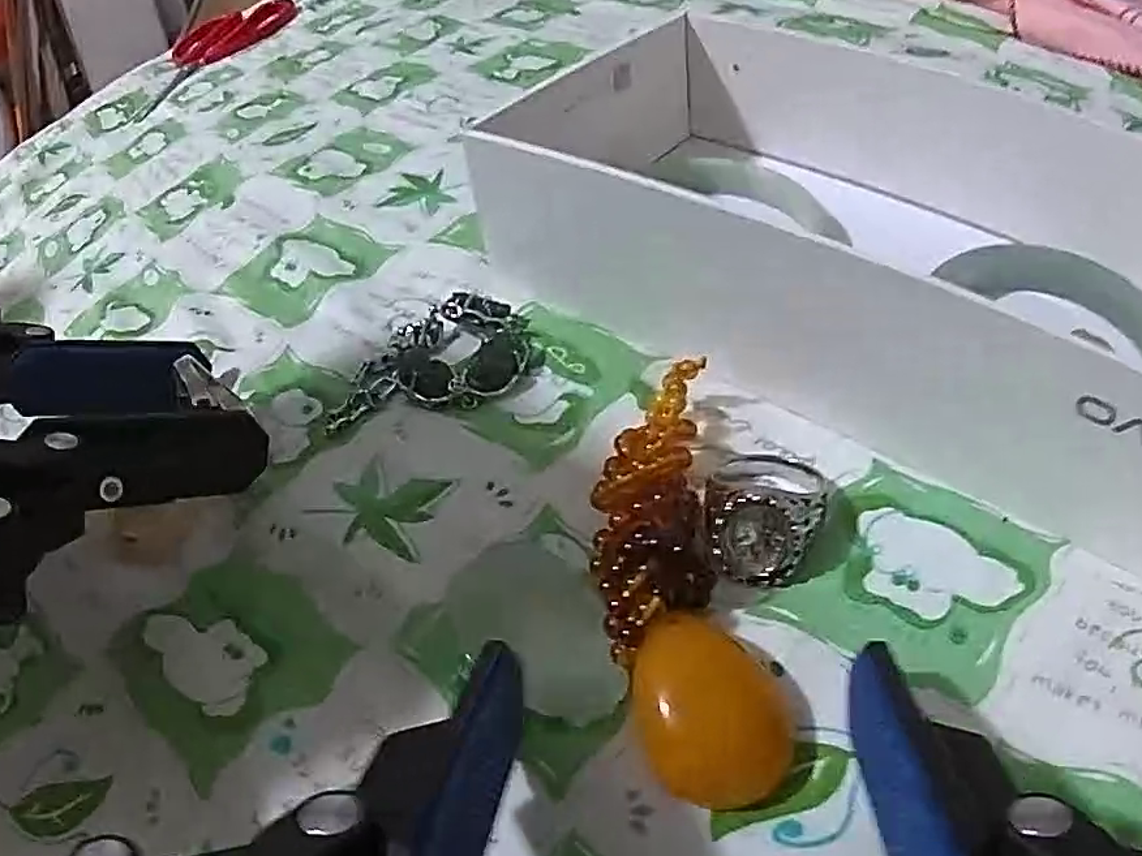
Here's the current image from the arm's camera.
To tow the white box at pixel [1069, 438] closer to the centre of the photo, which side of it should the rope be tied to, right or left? Left.
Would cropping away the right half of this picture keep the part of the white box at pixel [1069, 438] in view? No.
